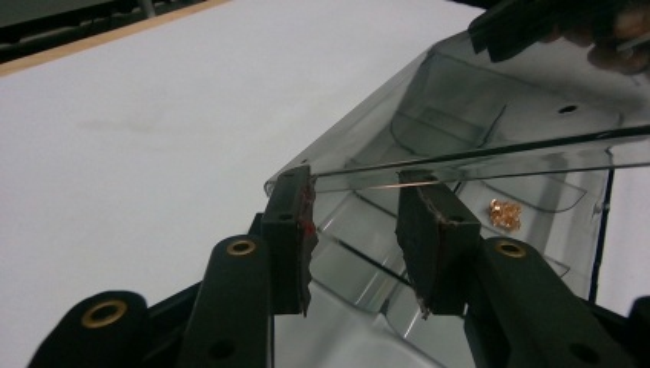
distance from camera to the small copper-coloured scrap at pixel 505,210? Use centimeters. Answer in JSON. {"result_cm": 19}
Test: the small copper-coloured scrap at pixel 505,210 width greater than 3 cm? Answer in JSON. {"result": false}
